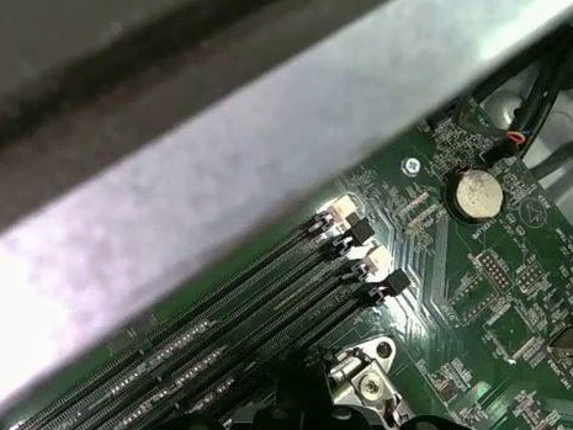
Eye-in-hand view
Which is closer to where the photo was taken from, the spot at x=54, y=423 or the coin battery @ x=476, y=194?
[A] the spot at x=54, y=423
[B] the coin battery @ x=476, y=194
A
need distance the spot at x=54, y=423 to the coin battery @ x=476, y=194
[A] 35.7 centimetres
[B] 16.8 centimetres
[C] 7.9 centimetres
B
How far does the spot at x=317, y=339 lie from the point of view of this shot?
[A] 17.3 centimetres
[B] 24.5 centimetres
A
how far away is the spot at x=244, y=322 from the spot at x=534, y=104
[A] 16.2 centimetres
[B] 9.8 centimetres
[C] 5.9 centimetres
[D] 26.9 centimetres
A
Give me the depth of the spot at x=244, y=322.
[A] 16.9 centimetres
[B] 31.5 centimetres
A
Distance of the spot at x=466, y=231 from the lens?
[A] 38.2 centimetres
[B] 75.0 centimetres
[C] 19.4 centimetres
C
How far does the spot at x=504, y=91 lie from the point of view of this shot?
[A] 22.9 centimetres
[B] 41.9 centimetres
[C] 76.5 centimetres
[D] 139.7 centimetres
A
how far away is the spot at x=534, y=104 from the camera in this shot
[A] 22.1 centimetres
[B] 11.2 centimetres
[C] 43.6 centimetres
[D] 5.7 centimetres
A
